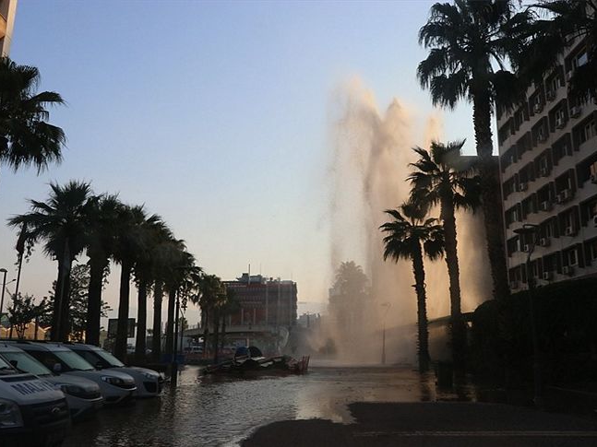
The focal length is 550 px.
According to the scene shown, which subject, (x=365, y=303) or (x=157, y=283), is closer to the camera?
(x=157, y=283)

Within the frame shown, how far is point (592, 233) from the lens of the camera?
35.6m

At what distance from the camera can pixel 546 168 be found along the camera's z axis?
140 feet

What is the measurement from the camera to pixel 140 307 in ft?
124

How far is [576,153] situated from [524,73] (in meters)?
22.8

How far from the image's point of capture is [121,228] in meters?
31.0

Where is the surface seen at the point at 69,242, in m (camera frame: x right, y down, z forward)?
(-11.53, 0.98, 28.26)

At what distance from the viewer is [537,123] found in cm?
4414

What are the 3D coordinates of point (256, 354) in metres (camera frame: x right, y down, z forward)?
(-3.46, 10.97, 46.41)

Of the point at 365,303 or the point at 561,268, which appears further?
the point at 365,303

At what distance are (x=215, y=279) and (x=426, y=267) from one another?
86.7 ft

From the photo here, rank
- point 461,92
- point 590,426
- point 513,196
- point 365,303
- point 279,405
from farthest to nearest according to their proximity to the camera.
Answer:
point 365,303
point 513,196
point 461,92
point 279,405
point 590,426

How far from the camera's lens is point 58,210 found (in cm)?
2845

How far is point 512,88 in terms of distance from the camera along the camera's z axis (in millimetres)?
22796

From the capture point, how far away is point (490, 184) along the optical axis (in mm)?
22407

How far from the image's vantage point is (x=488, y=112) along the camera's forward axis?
2355 centimetres

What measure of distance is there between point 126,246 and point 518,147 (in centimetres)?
3491

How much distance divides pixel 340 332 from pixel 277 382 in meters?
51.8

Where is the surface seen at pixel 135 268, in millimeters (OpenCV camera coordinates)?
(-10357, 2874, 35464)

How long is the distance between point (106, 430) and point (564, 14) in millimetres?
16568

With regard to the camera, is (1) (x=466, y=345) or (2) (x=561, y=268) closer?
(1) (x=466, y=345)

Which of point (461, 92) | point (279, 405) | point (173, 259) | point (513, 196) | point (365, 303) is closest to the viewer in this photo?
point (279, 405)

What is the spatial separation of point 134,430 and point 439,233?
29.3m
